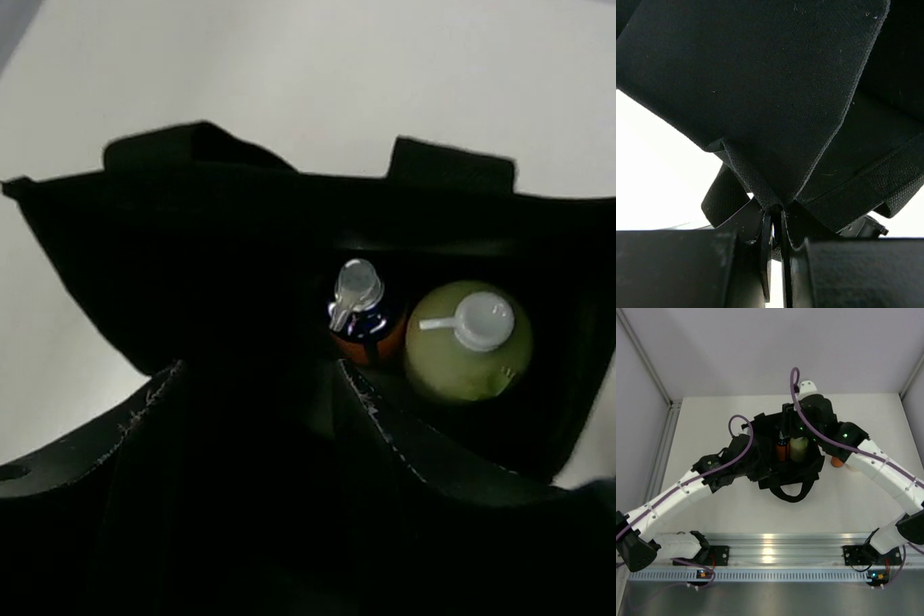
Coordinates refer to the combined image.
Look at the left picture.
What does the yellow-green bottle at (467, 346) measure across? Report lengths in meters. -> It measures about 0.072 m.
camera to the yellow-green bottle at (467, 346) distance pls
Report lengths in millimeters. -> 287 mm or so.
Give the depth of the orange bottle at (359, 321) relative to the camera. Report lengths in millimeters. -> Around 309 mm.
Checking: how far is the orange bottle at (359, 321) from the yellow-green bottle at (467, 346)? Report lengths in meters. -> 0.061 m
